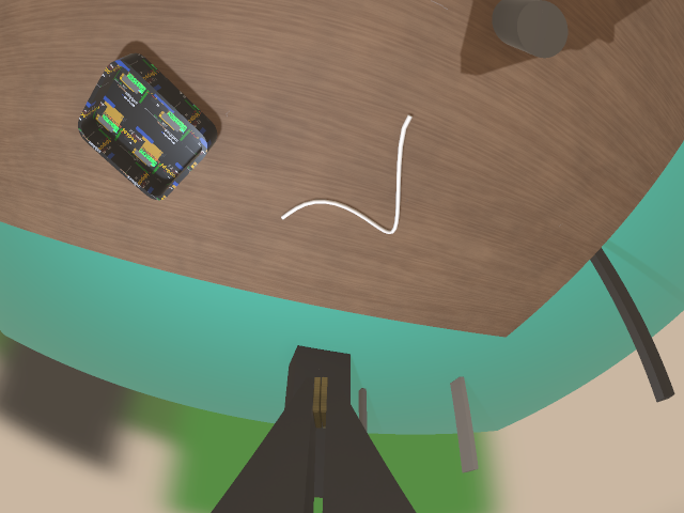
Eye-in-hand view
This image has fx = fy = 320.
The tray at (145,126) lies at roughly 0.249 m from the camera.
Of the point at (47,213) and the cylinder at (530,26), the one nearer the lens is the cylinder at (530,26).
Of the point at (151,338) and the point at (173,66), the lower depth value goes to the point at (173,66).
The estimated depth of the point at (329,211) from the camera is 0.330 m.
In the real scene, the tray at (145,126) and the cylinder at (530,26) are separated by 0.334 m, point to point.
